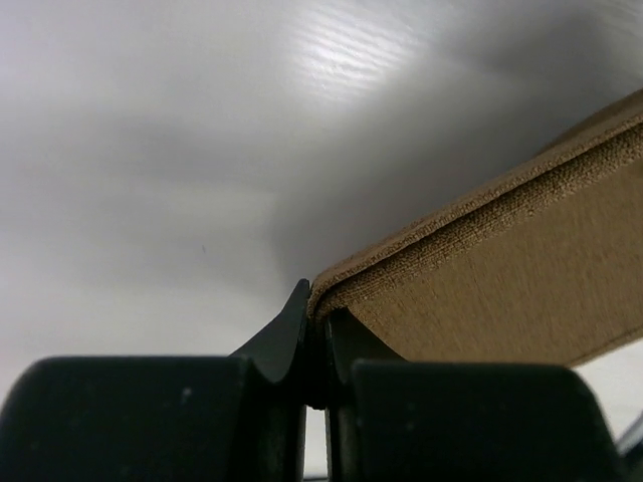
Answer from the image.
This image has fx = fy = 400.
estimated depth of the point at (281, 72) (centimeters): 16.3
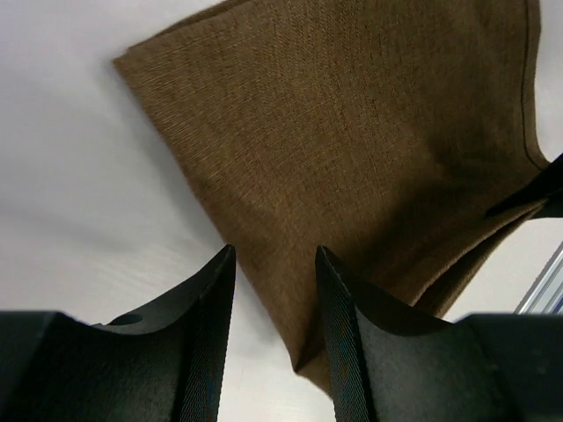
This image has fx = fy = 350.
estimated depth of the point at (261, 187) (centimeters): 17.4
